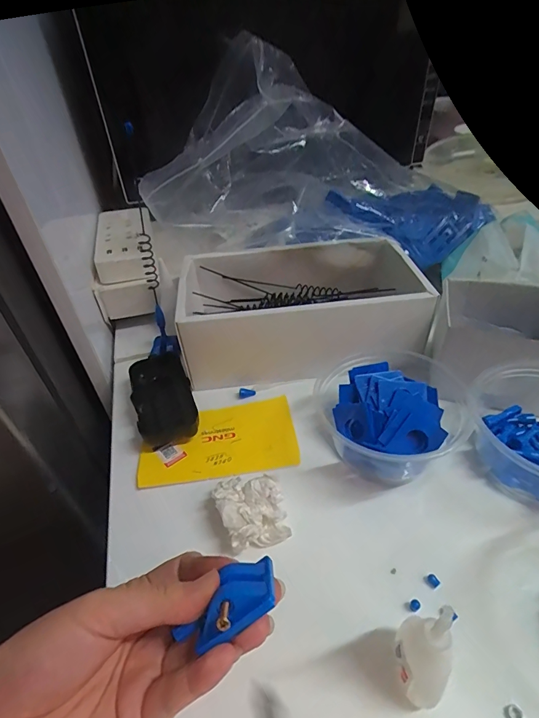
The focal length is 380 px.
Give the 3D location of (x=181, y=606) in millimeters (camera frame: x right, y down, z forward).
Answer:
(-43, 119, 185)

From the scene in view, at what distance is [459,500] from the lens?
287 mm

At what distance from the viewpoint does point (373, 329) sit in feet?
1.20

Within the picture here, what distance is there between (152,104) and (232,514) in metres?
0.53

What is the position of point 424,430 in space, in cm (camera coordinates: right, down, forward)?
(12.1, 5.6, 30.1)

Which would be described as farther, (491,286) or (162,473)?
(491,286)

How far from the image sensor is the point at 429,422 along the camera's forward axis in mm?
303

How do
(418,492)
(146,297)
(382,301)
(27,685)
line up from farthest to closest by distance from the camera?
(146,297)
(382,301)
(418,492)
(27,685)

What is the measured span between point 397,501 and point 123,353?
1.084 ft

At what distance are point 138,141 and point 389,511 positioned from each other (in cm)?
59.1

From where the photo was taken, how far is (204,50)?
586 millimetres

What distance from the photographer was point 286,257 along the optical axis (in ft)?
1.44

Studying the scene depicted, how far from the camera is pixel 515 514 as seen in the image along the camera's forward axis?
0.28 metres

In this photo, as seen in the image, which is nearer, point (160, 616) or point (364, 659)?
point (160, 616)

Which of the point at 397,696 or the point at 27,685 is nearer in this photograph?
the point at 27,685

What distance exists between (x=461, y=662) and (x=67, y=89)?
1.747 feet

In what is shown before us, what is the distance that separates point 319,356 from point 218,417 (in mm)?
113

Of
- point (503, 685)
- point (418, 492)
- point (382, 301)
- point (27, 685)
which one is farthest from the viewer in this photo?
point (382, 301)

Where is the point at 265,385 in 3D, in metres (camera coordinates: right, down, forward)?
(-0.004, 0.027, 0.393)

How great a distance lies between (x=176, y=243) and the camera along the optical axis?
44.1 cm

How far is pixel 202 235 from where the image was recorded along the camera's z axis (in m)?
0.45

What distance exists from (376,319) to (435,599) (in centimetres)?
22.3

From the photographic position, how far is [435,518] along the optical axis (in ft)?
0.91
